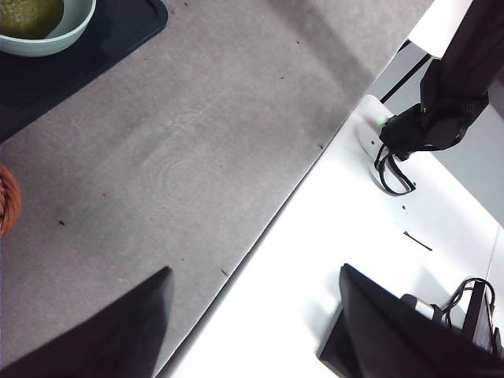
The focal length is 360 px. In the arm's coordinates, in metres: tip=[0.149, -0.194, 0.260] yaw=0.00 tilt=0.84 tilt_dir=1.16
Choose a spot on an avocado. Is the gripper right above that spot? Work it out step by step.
Avocado: pixel (25, 19)
Spot straight below the gripper: (152, 314)
Error right in the picture ≈ -0.145 m
Error up in the picture ≈ 0.242 m
Picture right, in the arm's axes = (cos(yaw), sin(yaw)) = (cos(0.00), sin(0.00)) = (1.000, 0.000)
Picture up, in the arm's axes = (-sin(yaw), cos(yaw)) = (0.000, 1.000)
Move = error right * picture right + error up * picture up = -0.145 * (1.000, 0.000) + 0.242 * (0.000, 1.000) = (-0.145, 0.242) m
New position = tip + move = (0.149, -0.194) + (-0.145, 0.242) = (0.004, 0.048) m
Distance to move = sqrt((-0.145)^2 + 0.242^2) = 0.282 m
Lined up (within 0.02 m)? 0.282 >= 0.02, so no
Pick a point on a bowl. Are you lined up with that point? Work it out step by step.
Bowl: pixel (16, 47)
Spot straight below the gripper: (152, 314)
Error right in the picture ≈ -0.145 m
Error up in the picture ≈ 0.213 m
Picture right, in the arm's axes = (cos(yaw), sin(yaw)) = (cos(0.00), sin(0.00)) = (1.000, 0.000)
Picture up, in the arm's axes = (-sin(yaw), cos(yaw)) = (0.000, 1.000)
Move = error right * picture right + error up * picture up = -0.145 * (1.000, 0.000) + 0.213 * (0.000, 1.000) = (-0.145, 0.213) m
New position = tip + move = (0.149, -0.194) + (-0.145, 0.213) = (0.004, 0.019) m
Distance to move = sqrt((-0.145)^2 + 0.213^2) = 0.258 m
Lined up (within 0.02 m)? 0.258 >= 0.02, so no
